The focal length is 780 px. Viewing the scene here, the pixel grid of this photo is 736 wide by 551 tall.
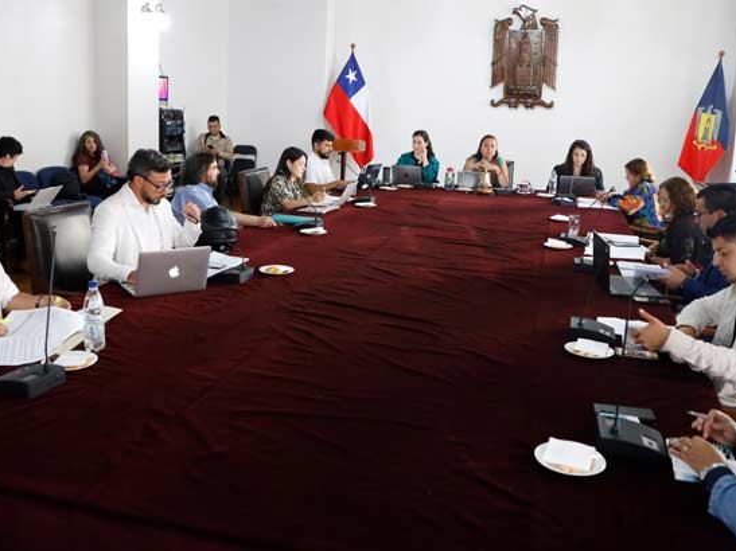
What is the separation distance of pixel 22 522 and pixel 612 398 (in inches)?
52.4

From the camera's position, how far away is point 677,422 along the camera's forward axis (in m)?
1.78

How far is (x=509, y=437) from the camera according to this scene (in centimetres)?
166

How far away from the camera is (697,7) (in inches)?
325

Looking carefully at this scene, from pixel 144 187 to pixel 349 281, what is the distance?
917mm

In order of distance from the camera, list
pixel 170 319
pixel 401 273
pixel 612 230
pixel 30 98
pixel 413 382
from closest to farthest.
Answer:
pixel 413 382, pixel 170 319, pixel 401 273, pixel 612 230, pixel 30 98

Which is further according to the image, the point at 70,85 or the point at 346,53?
the point at 346,53

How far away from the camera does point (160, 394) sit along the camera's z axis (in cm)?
181

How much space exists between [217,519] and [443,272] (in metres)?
2.12

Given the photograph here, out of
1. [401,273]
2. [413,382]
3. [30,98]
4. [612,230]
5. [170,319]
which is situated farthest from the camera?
[30,98]

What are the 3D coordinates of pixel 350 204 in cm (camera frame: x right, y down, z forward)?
(-12, -48, 529)

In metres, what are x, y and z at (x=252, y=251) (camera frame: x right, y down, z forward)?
(-0.52, -0.11, 3.50)

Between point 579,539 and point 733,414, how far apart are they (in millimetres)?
1033

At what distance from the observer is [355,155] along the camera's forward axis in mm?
9258

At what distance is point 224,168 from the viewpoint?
8.31 m

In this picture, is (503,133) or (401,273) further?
(503,133)

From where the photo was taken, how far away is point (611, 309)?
2.77 metres

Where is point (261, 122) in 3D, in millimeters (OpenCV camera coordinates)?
(-1272, -1826, 9274)

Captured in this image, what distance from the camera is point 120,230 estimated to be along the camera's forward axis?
3063 millimetres

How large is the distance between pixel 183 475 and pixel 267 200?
3.66 meters

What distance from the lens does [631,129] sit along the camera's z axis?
8670mm

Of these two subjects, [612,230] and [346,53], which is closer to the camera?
[612,230]

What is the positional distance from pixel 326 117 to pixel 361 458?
7807 millimetres
